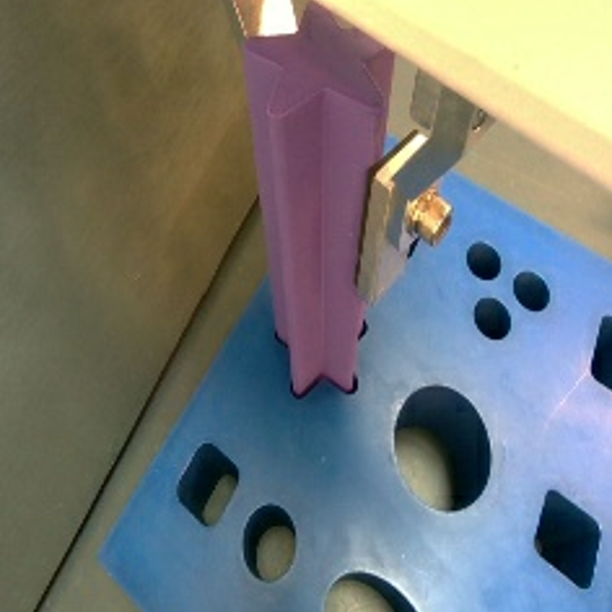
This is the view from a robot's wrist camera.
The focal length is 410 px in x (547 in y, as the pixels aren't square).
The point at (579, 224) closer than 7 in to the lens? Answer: no
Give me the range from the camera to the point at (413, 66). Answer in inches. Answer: about 14.1 in
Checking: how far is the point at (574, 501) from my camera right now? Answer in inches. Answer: about 6.8 in
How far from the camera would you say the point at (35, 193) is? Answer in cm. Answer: about 19.9 cm
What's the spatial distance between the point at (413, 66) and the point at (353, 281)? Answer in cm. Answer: about 27.3 cm
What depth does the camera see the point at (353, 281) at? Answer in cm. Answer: about 14.7 cm
